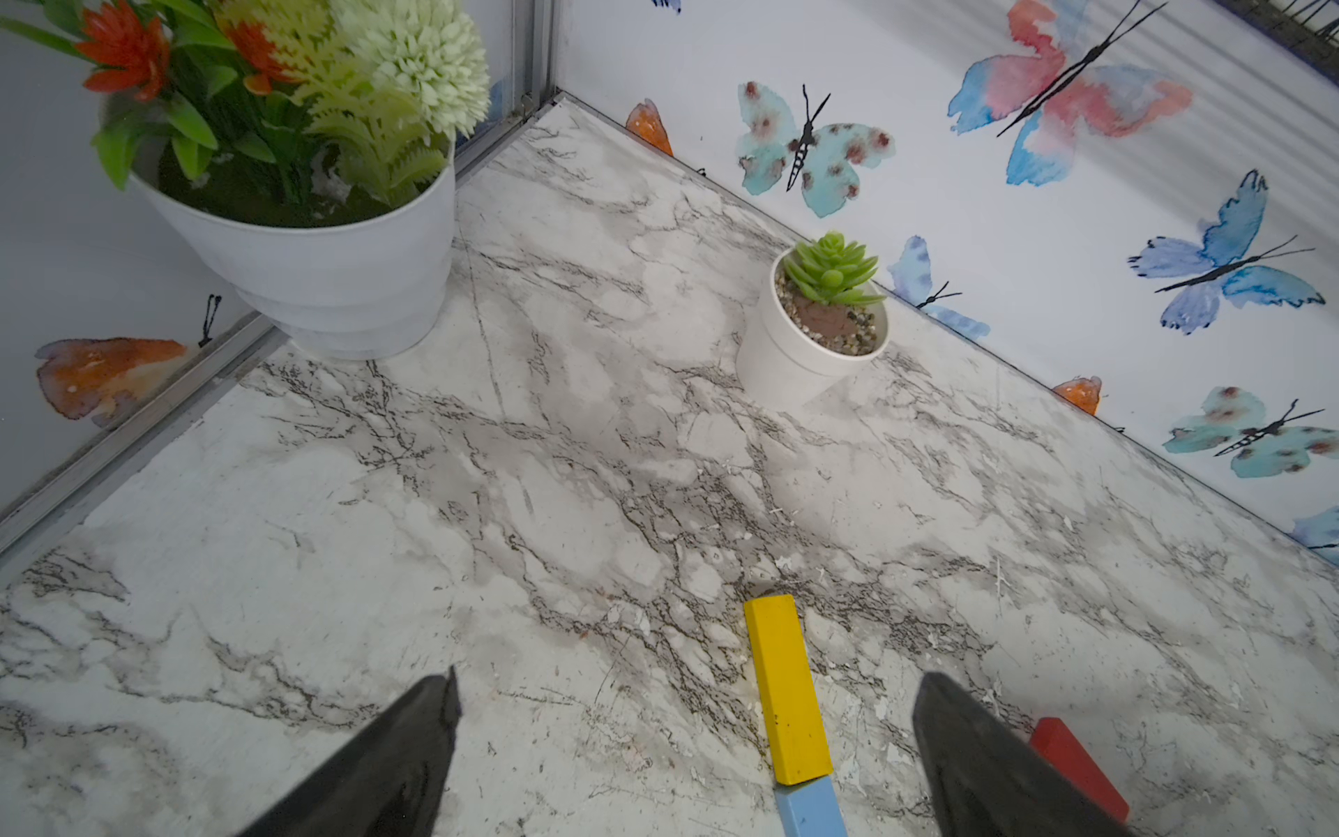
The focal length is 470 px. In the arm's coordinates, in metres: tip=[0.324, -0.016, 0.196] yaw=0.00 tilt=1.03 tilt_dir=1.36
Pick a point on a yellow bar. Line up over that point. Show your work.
Yellow bar: at (802, 759)
Where the gripper would land: (562, 706)
Offset right in the image ≈ 0.131 m
Offset up in the image ≈ -0.025 m
Image right, in the arm's axes = (cos(yaw), sin(yaw)) = (cos(0.00), sin(0.00)) = (1.000, 0.000)
Image up, in the arm's axes = (-sin(yaw), cos(yaw)) = (0.000, 1.000)
Move = offset right × image right + offset up × image up = 0.131 × (1.000, 0.000) + (-0.025) × (0.000, 1.000) = (0.131, -0.025) m
Target = tip + move = (0.324, -0.016) + (0.131, -0.025) = (0.455, -0.041) m
Distance to move = √(0.131² + (-0.025)²) = 0.133 m
Lined up before the move (within 0.02 m)? 0.133 ≥ 0.02, so no
